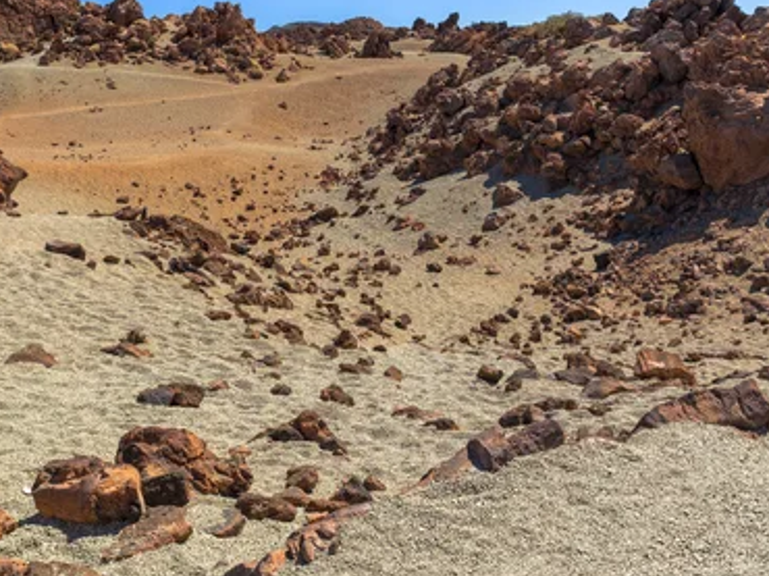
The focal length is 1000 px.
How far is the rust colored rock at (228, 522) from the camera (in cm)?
630.9
